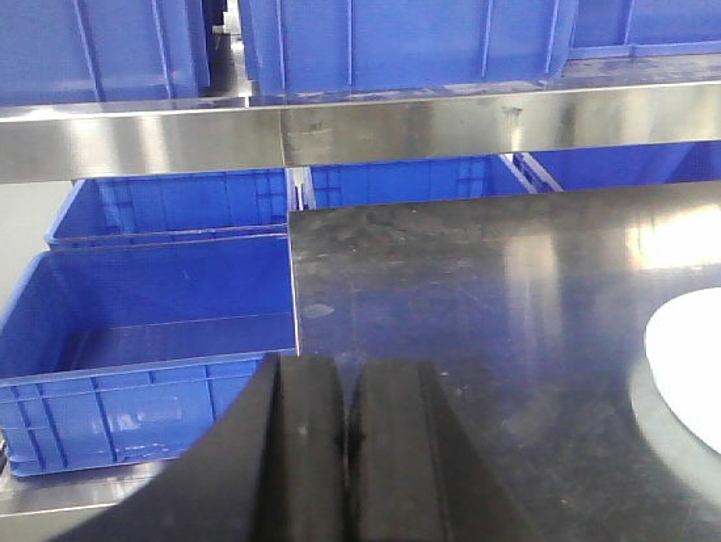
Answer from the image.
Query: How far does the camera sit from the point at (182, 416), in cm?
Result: About 84.3 centimeters.
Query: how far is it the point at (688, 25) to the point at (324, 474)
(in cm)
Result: The distance is about 81.5 centimeters.
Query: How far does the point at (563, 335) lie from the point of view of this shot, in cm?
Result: Close to 45.3 centimeters.
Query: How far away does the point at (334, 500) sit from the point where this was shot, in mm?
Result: It's 85 millimeters away.
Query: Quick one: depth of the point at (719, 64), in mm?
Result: Maybe 676 millimeters.
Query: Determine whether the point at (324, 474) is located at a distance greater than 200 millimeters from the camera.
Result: no
